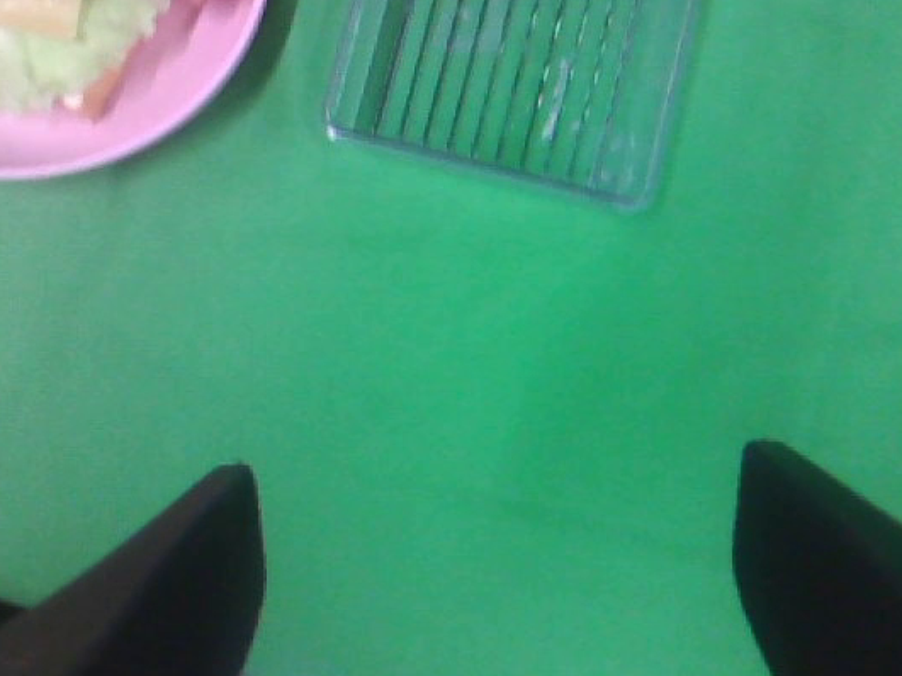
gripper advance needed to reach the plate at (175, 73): 26.8 cm
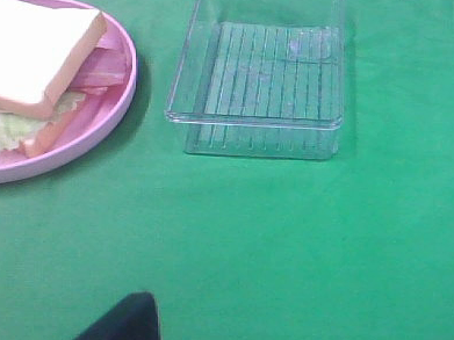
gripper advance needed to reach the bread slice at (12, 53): 34.8 cm
